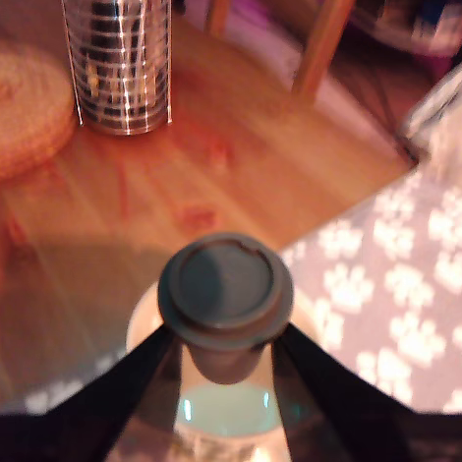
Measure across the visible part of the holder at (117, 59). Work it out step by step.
Physical size ≈ 8.7 cm
Opposite edges: (70, 62), (170, 62)
Apparent size = 170 - 70 = 100 px
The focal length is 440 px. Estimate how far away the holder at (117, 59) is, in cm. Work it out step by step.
Depth = focal length * physical size / apparent size = 440 * 8.7 / 100 = 38.3 cm
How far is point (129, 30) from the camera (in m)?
0.355
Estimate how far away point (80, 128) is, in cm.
42.0
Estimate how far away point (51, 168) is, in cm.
37.6
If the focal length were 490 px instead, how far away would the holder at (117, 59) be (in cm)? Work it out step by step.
Depth = focal length * physical size / apparent size = 490 * 8.7 / 100 = 42.6 cm
